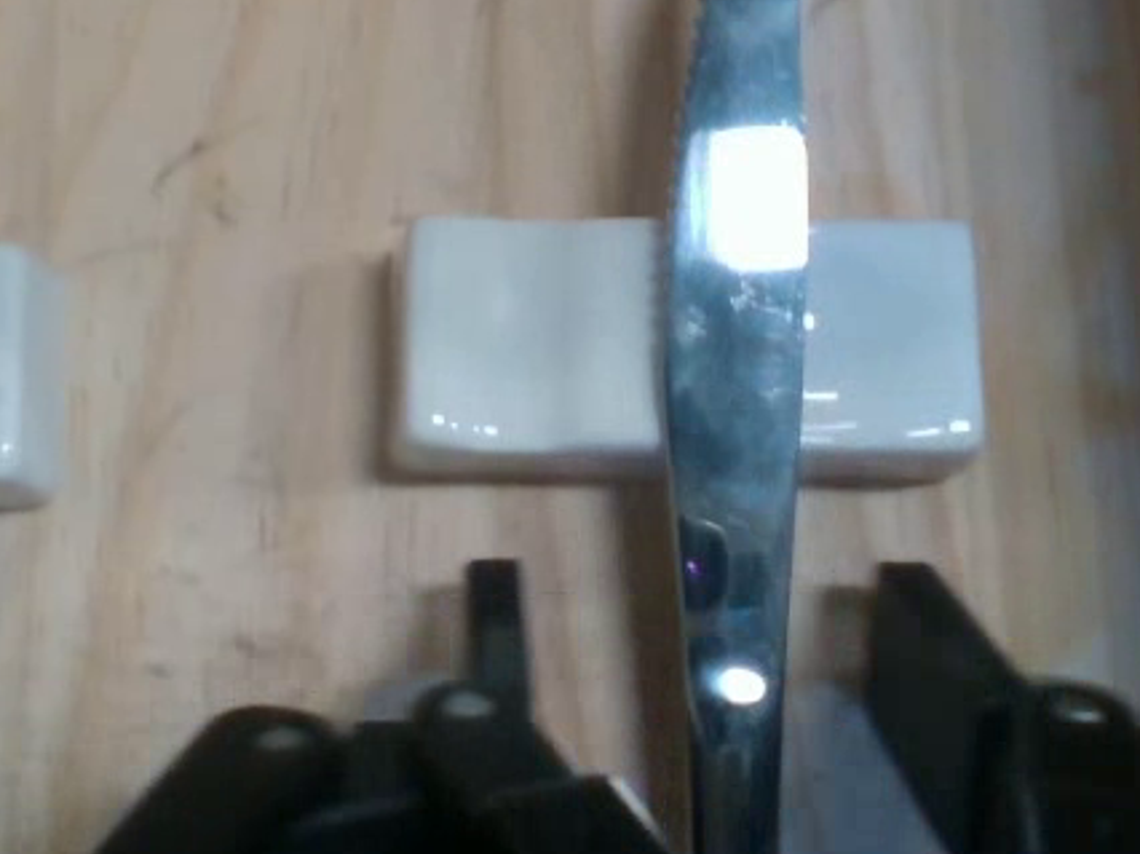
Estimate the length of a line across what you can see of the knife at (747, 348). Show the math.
Physical size ~ 1.7 cm
Endpoints: (664, 346), (803, 350)
Apparent size = sqrt((803 - 664)**2 + (350 - 346)**2) = 139 px
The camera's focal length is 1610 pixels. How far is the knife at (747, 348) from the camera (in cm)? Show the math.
Distance from the camera = focal length * physical size / apparent size = 1610 * 1.7 / 139 = 19.7 cm
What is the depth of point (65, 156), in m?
0.225
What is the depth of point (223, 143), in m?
0.225
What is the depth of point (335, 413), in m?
0.216
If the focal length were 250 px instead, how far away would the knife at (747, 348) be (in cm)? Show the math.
Distance from the camera = focal length * physical size / apparent size = 250 * 1.7 / 139 = 3.1 cm
